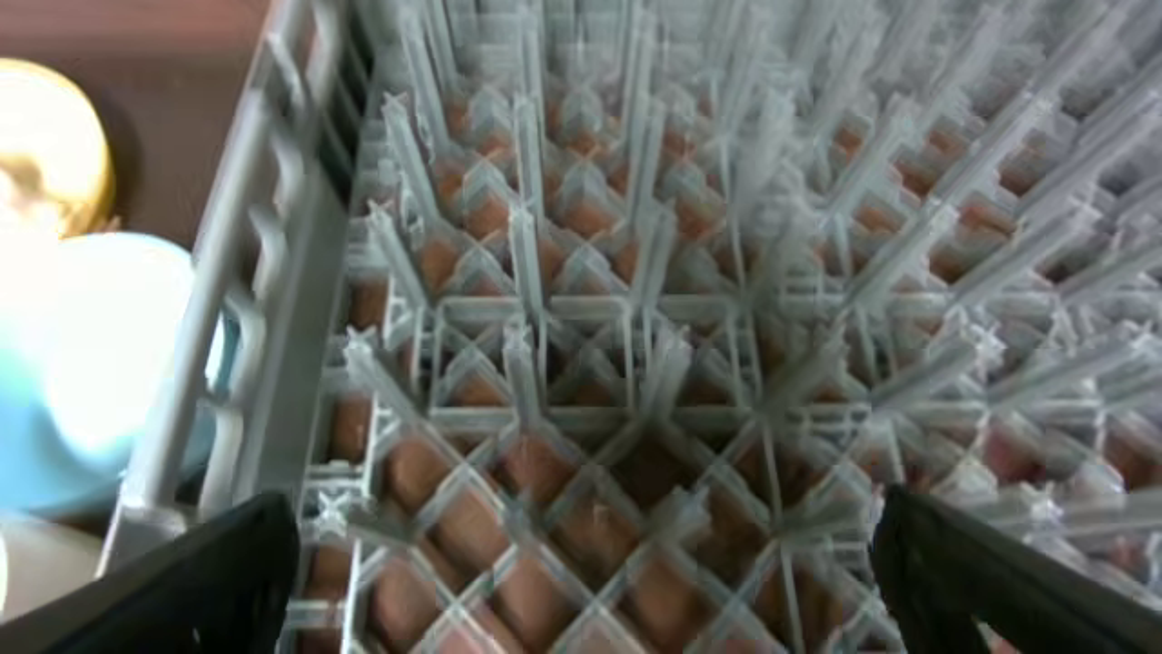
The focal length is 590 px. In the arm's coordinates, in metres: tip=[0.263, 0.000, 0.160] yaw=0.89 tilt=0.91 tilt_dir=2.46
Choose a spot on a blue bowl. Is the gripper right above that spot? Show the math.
Blue bowl: at (91, 364)
Spot straight below the gripper: (576, 597)
Offset right in the picture ≈ -0.233 m
Offset up in the picture ≈ 0.099 m
Picture right, in the arm's axes = (cos(yaw), sin(yaw)) = (cos(0.89), sin(0.89)) = (0.629, 0.777)
Picture up, in the arm's axes = (-sin(yaw), cos(yaw)) = (-0.777, 0.629)
Move = offset right · picture right + offset up · picture up = -0.233 · (0.629, 0.777) + 0.099 · (-0.777, 0.629) = (-0.223, -0.119) m
Target = tip + move = (0.263, 0.000) + (-0.223, -0.119) = (0.040, -0.119) m
Distance to move = √((-0.223)² + (-0.119)²) = 0.253 m
Lined up (within 0.02 m)? 0.253 ≥ 0.02, so no
